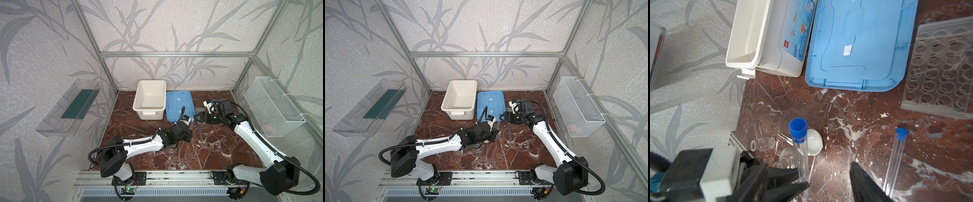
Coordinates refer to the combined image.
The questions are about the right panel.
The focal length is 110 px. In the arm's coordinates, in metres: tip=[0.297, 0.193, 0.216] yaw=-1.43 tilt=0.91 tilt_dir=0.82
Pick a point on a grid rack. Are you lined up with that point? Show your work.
Grid rack: pixel (938, 69)
Going straight down, the gripper lands at: (865, 140)
Gap right in the picture: about 0.128 m
Gap up in the picture: about 0.116 m
Picture right, in the arm's axes = (cos(yaw), sin(yaw)) = (cos(-1.43), sin(-1.43)) = (0.140, -0.990)
Picture up, in the arm's axes = (-sin(yaw), cos(yaw)) = (0.990, 0.140)
Move = gap right * picture right + gap up * picture up = 0.128 * (0.140, -0.990) + 0.116 * (0.990, 0.140) = (0.133, -0.110) m
Target = tip + move = (0.297, 0.193) + (0.133, -0.110) = (0.430, 0.083) m
Length of the move = sqrt(0.133^2 + (-0.110)^2) = 0.173 m
Lined up (within 0.02 m)? 0.173 >= 0.02, so no
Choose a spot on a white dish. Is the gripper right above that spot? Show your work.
White dish: pixel (814, 141)
Going straight down, the gripper lands at: (865, 140)
Gap right in the picture: about -0.127 m
Gap up in the picture: about -0.009 m
Picture right, in the arm's axes = (cos(yaw), sin(yaw)) = (cos(-1.43), sin(-1.43)) = (0.140, -0.990)
Picture up, in the arm's axes = (-sin(yaw), cos(yaw)) = (0.990, 0.140)
Move = gap right * picture right + gap up * picture up = -0.127 * (0.140, -0.990) + (-0.009) * (0.990, 0.140) = (-0.027, 0.124) m
Target = tip + move = (0.297, 0.193) + (-0.027, 0.124) = (0.270, 0.317) m
Length of the move = sqrt((-0.027)^2 + 0.124^2) = 0.127 m
Lined up (within 0.02 m)? 0.127 >= 0.02, so no
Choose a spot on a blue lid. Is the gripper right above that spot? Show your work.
Blue lid: pixel (859, 44)
Going straight down, the gripper lands at: (865, 140)
Gap right in the picture: about 0.011 m, after correcting for the viewing angle (in raw pixels, the point is left of the landing spot)
Gap up in the picture: about 0.216 m
Picture right, in the arm's axes = (cos(yaw), sin(yaw)) = (cos(-1.43), sin(-1.43)) = (0.140, -0.990)
Picture up, in the arm's axes = (-sin(yaw), cos(yaw)) = (0.990, 0.140)
Move = gap right * picture right + gap up * picture up = 0.011 * (0.140, -0.990) + 0.216 * (0.990, 0.140) = (0.215, 0.019) m
Target = tip + move = (0.297, 0.193) + (0.215, 0.019) = (0.512, 0.212) m
Length of the move = sqrt(0.215^2 + 0.019^2) = 0.216 m
Lined up (within 0.02 m)? 0.216 >= 0.02, so no
